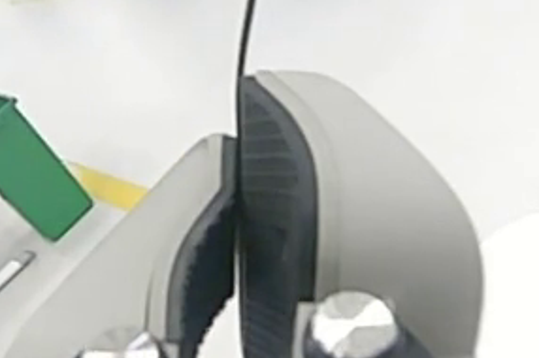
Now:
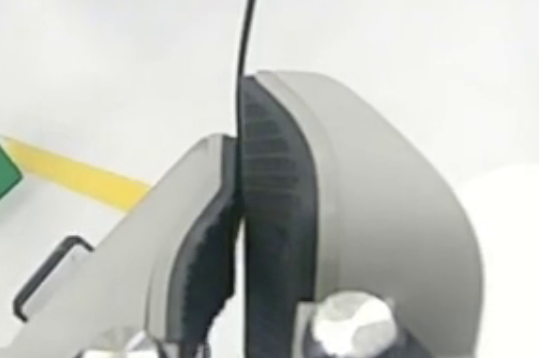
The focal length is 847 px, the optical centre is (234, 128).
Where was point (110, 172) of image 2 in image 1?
hidden
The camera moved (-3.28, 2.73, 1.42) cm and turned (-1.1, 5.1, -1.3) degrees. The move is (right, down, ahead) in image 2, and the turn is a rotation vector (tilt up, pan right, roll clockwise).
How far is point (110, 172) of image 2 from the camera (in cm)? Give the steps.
In image 1: hidden, so can't triangulate
Depth by eye ≈ 243.1 cm
